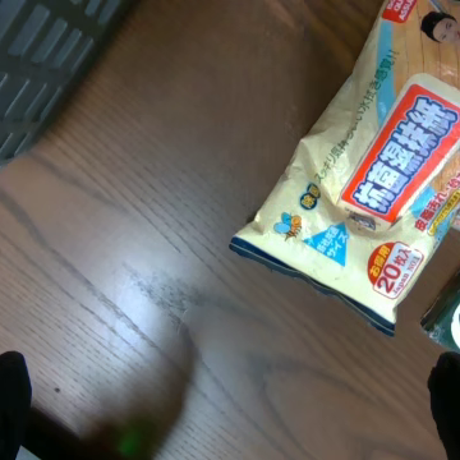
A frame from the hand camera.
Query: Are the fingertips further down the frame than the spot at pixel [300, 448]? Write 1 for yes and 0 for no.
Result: 0.
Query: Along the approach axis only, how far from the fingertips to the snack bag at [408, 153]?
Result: 18.4 cm along the approach axis.
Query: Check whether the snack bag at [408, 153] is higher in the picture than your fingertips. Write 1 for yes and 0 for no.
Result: 1.
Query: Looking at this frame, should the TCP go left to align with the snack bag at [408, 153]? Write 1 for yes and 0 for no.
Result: 0
